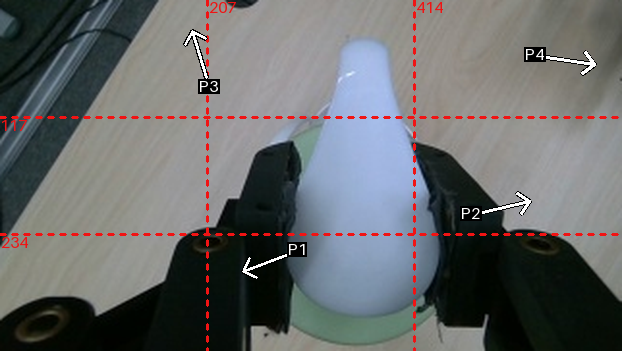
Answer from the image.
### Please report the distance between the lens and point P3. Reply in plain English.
Its depth is about 478 millimeters.

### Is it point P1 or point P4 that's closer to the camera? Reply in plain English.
Point P1 sits closer.

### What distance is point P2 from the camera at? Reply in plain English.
Approximately 409 millimeters.

